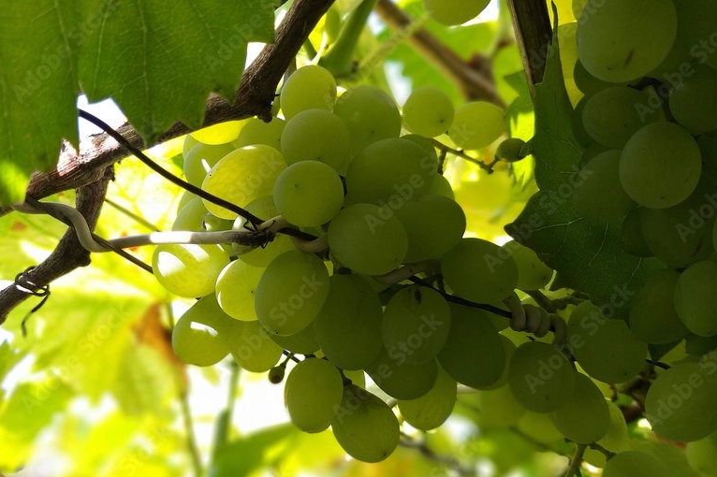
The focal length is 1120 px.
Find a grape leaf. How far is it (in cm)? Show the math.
Position in the image: (556, 209)
Opposite edges: (556, 32), (601, 304)
Span in pixels = √((601 − 556)² + (304 − 32)²) = 276 px
True span ≈ 5.7 cm
Depth = focal length × true span ÷ span in pixels = 1120 × 5.7 ÷ 276 = 23.1 cm
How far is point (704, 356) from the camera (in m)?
0.223
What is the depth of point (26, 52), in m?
0.215
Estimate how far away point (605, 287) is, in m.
0.231
